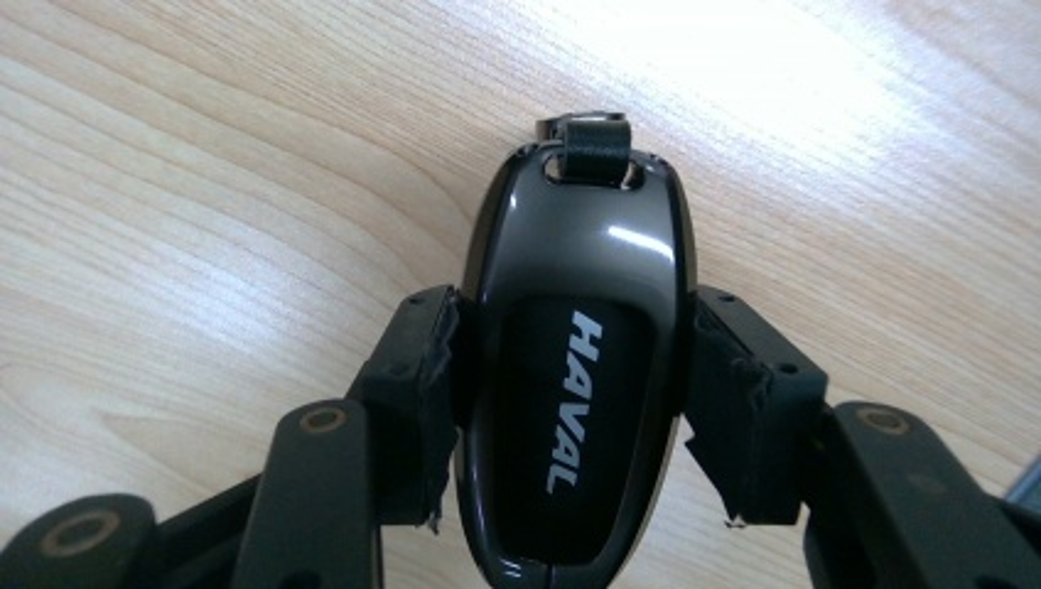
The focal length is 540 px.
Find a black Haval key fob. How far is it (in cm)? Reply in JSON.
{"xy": [580, 263], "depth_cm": 8.5}
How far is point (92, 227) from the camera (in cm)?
17.8
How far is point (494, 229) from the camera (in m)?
0.087
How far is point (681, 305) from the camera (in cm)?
8.7
